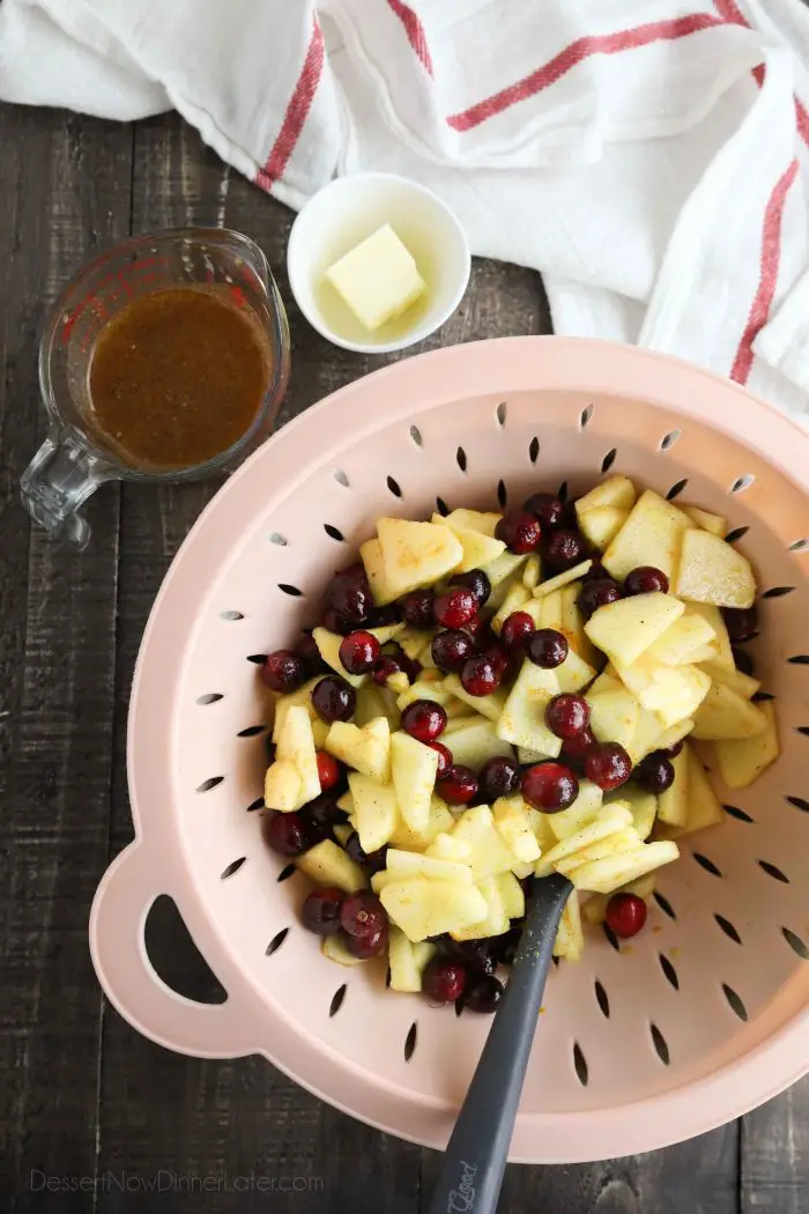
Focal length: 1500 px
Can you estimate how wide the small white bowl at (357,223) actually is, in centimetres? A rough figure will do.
Around 7 cm, I'd say.
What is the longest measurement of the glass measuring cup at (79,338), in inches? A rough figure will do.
5 in, roughly.
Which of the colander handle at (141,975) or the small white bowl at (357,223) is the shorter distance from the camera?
The colander handle sits closer.
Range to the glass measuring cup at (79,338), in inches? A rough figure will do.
It's about 23 in away.
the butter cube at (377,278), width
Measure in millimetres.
Maybe 38 mm.
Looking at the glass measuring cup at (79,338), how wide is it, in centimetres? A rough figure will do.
9 cm wide.
